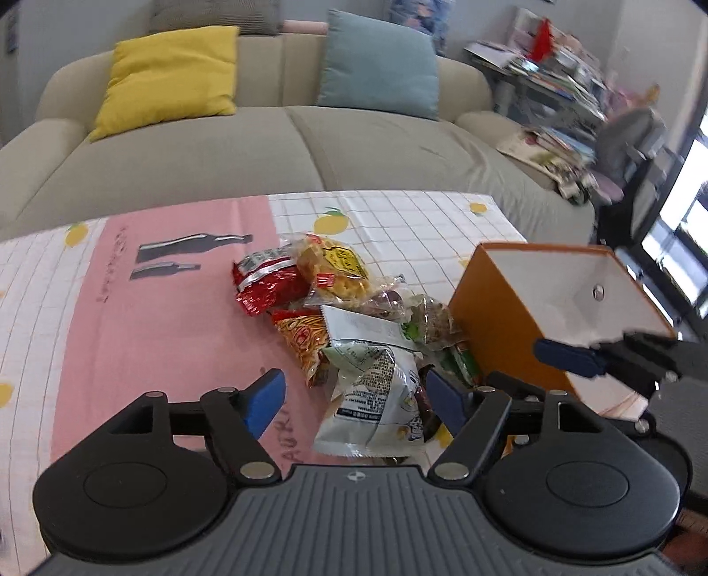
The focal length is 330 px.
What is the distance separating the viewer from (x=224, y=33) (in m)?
0.762

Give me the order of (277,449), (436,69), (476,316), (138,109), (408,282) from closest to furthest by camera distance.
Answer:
(277,449)
(476,316)
(408,282)
(138,109)
(436,69)

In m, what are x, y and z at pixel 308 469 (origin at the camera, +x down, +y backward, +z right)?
(0.036, -0.061, -0.010)

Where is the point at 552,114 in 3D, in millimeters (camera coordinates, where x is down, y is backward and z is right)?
(-881, -1210, 956)

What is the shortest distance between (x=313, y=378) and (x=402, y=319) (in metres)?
0.125

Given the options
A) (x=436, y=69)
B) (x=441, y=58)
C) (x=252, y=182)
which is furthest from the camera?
(x=441, y=58)

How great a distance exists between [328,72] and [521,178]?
724 mm

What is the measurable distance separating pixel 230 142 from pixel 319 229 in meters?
0.380

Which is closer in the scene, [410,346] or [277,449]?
[277,449]

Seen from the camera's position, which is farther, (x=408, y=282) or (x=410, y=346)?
(x=408, y=282)

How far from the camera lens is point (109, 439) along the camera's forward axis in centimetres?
5.8

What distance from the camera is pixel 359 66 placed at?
935mm

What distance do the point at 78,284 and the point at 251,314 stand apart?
0.900 feet

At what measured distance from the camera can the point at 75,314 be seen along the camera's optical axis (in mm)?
301

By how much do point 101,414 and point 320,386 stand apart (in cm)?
22.9

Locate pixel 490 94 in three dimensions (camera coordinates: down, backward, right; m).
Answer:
(-0.976, -1.283, 0.655)

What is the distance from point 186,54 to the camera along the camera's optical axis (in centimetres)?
70.2

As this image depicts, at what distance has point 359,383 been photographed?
238 mm

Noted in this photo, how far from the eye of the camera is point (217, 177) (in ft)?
1.846

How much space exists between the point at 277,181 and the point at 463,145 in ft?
2.019

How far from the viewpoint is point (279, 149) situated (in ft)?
2.230

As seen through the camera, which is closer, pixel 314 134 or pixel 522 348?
pixel 522 348

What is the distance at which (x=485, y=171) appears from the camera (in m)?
0.803
